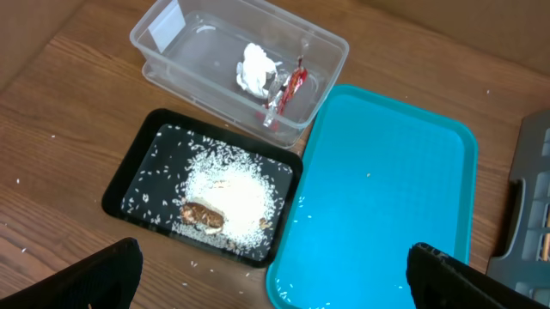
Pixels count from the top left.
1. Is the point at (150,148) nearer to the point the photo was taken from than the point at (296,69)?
yes
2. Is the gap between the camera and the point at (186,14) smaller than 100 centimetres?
yes
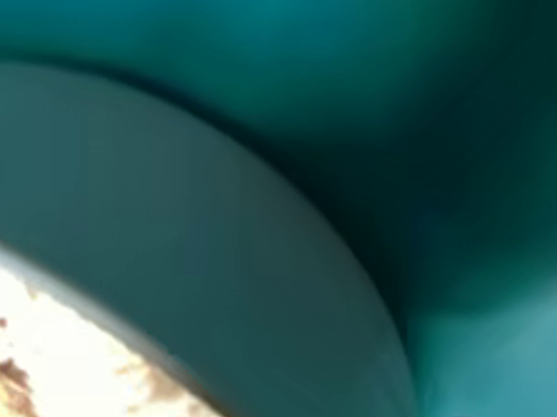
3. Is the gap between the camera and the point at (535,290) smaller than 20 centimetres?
yes
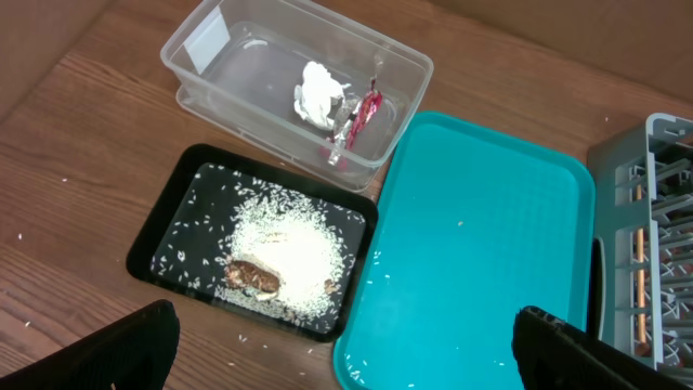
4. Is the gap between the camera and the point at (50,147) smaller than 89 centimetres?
yes
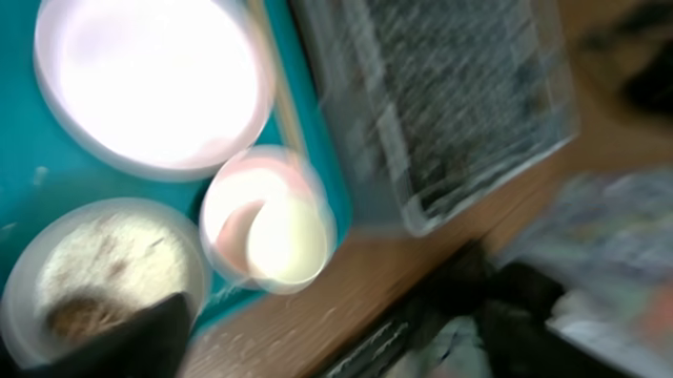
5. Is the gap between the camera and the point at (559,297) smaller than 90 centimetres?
yes
